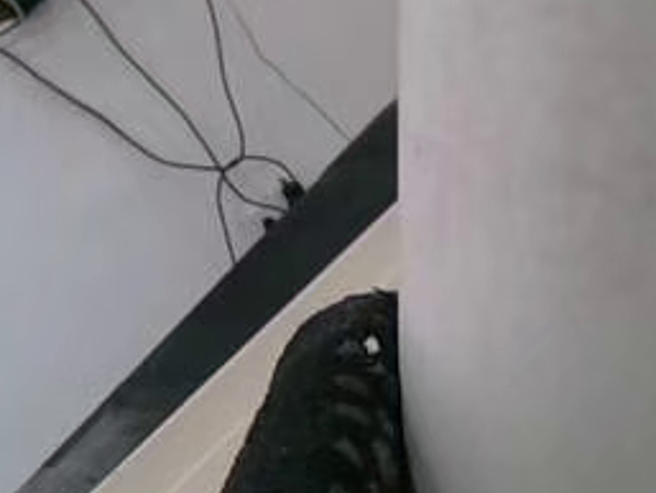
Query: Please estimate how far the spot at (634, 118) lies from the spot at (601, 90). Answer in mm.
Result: The distance from the spot at (634, 118) to the spot at (601, 90) is 3 millimetres.
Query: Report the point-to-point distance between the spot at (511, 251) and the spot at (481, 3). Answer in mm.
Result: A straight line from the spot at (511, 251) to the spot at (481, 3) would be 17 millimetres long.
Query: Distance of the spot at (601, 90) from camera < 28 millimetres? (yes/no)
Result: no
